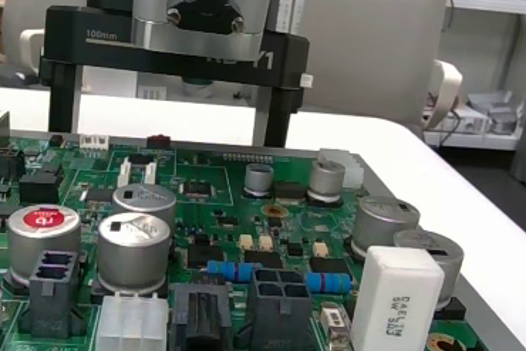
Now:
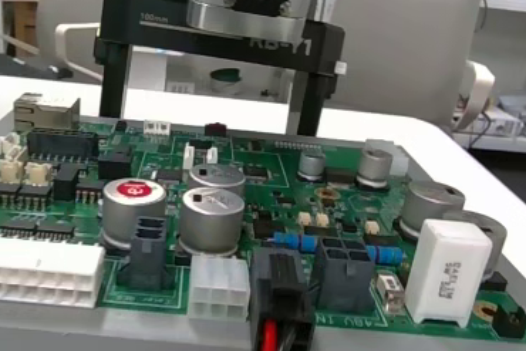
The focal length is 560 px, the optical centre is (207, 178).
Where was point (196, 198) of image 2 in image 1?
[115, 226]
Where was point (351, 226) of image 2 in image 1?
[297, 249]
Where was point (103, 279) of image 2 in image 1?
[1, 326]
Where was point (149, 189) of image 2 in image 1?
[62, 217]
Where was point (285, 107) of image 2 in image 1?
[252, 112]
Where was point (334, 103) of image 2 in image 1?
[306, 104]
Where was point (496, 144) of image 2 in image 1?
[466, 141]
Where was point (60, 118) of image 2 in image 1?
out of view
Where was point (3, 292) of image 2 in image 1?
out of view
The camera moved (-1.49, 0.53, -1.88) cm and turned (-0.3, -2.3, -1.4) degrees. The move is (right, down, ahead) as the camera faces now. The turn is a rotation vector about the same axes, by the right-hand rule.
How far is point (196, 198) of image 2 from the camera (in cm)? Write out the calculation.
Match in image 1: (115, 226)
Lens distortion: small
Without the rotation = (115, 226) rotated by (0.3, 2.3, 1.4) degrees = (137, 221)
Disparity in x = 137 - 196 = -59 px
Pixels from centre = 137 - 207 = -70 px
Depth = (focal length * move right - pixels from centre * move ahead) / disparity = (560 * (-1.49) - (-70) * (-1.88)) / (-59) = (-834.4 - 131.6) / (-59) = -966 / (-59) = 16.4 cm
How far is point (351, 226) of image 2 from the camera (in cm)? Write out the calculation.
Match in image 1: (297, 249)
Lens distortion: small
Without the rotation = (297, 249) rotated by (0.3, 2.3, 1.4) degrees = (318, 249)
Disparity in x = 318 - 351 = -33 px
Pixels from centre = 318 - 207 = 111 px
Depth = (focal length * move right - pixels from centre * move ahead) / disparity = (560 * (-1.49) - 111 * (-1.88)) / (-33) = (-834.4 - (-208.68)) / (-33) = -625.72 / (-33) = 19.0 cm
